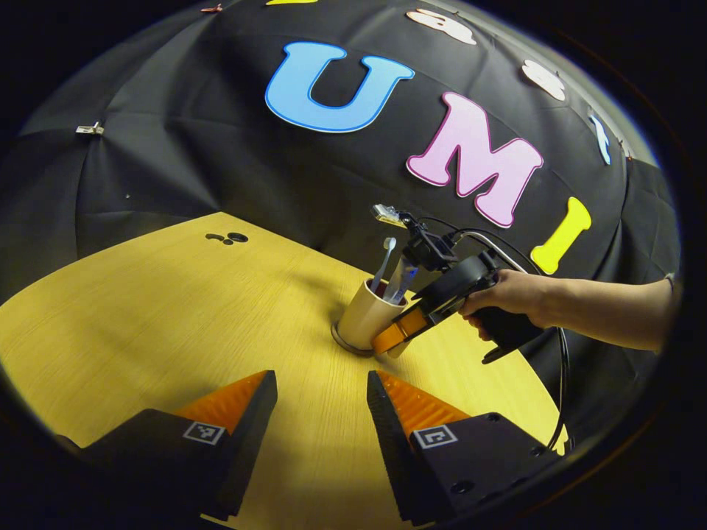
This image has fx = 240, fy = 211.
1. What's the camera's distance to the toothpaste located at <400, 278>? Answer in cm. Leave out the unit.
30.9
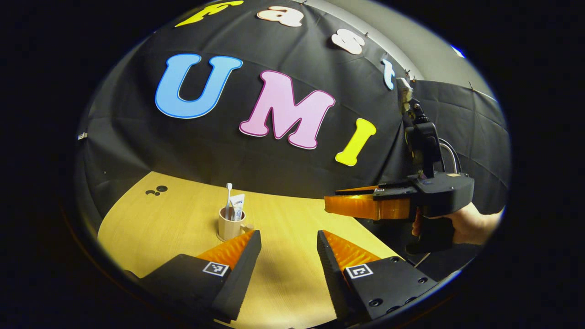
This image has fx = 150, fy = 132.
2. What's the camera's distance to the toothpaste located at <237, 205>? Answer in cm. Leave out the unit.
34.0
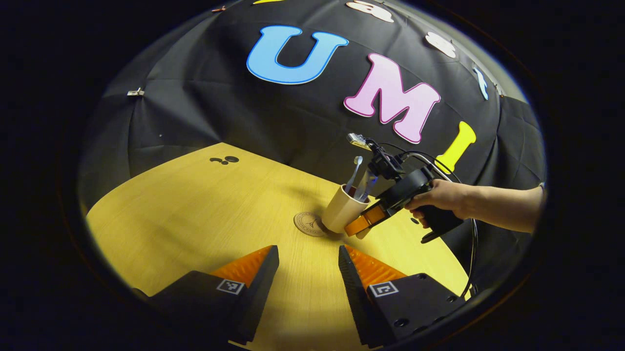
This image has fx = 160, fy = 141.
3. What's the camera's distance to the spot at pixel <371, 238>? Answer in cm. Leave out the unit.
36.5
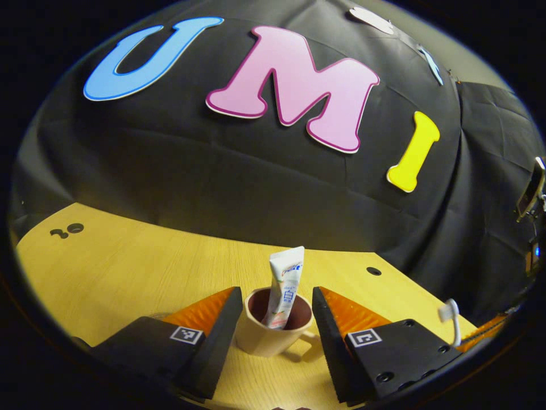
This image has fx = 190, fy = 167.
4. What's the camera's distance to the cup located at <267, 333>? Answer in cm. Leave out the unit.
12.7
